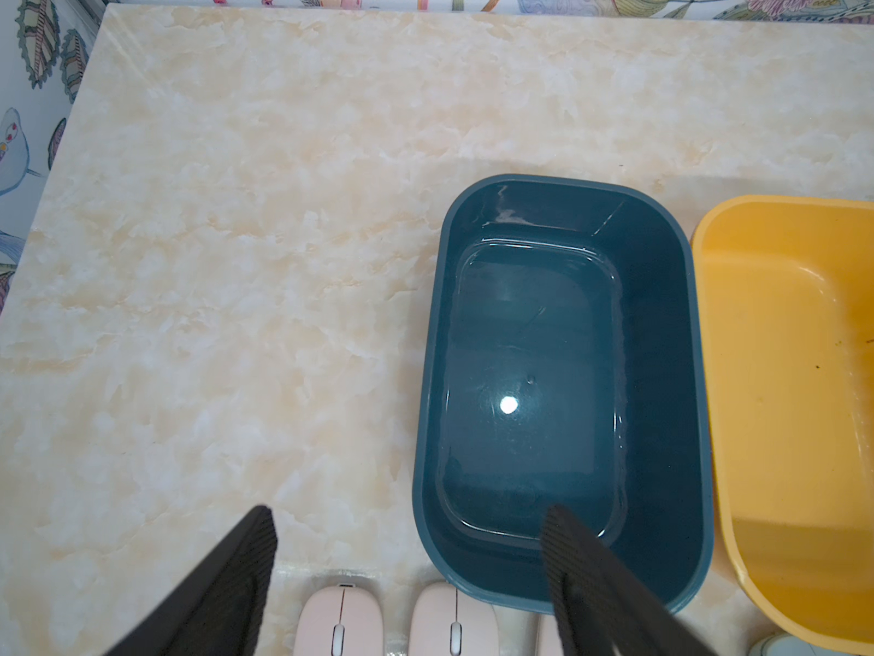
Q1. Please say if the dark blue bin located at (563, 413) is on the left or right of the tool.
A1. right

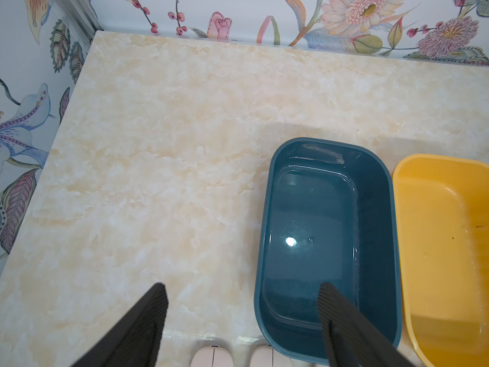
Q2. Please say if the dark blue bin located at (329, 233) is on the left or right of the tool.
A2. right

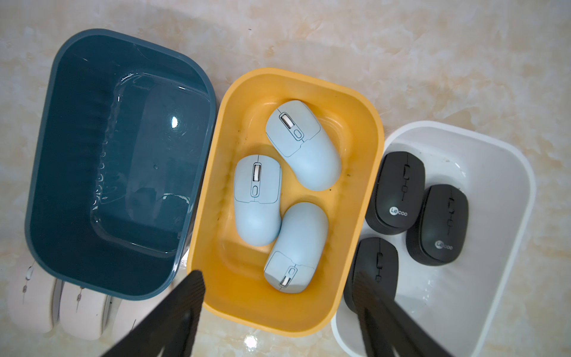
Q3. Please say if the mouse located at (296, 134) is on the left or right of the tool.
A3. right

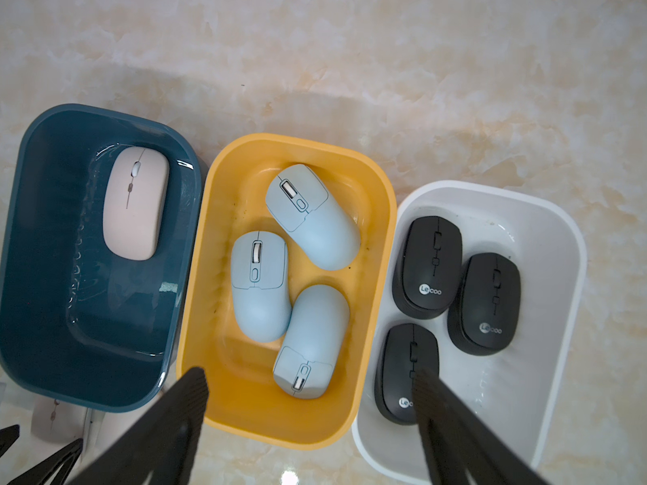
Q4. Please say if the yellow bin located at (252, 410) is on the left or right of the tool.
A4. left

